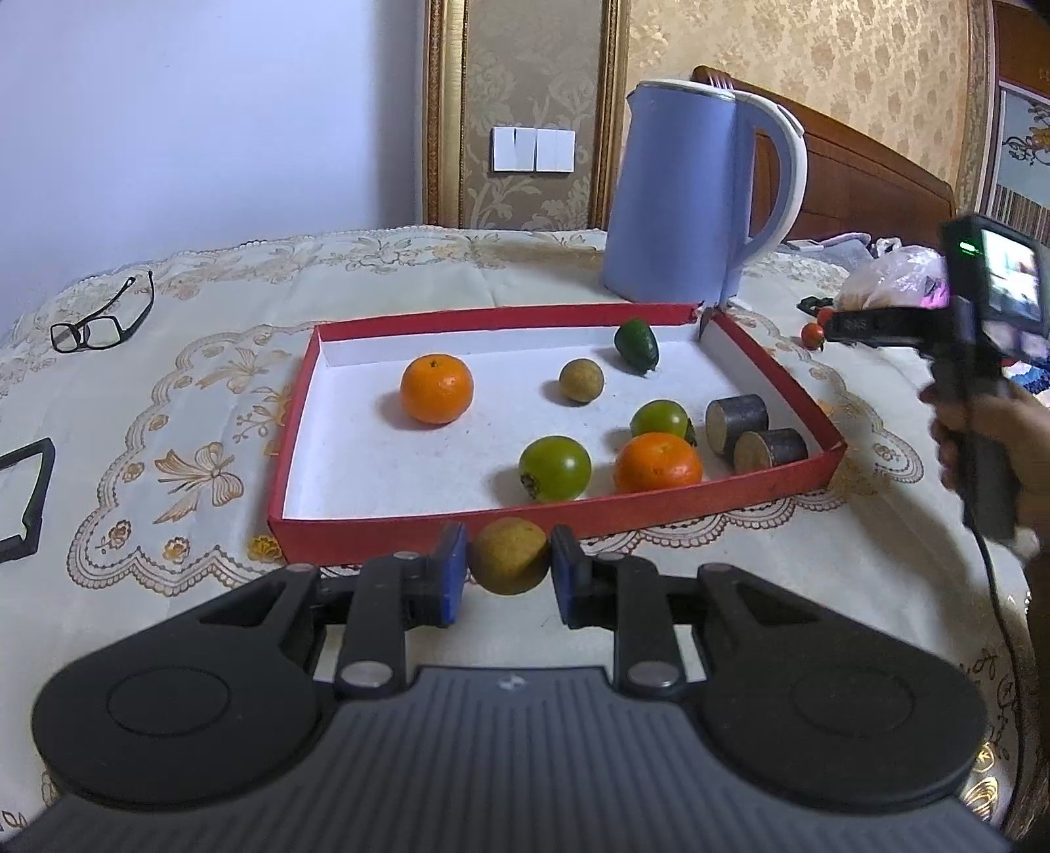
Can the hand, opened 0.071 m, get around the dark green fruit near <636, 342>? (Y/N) Y.
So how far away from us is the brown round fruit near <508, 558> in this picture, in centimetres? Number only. 13.2
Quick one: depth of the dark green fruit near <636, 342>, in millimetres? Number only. 350
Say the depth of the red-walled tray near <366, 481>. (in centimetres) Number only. 25.6
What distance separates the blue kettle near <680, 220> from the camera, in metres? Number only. 0.419
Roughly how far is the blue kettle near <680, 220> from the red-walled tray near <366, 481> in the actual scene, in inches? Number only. 14.3
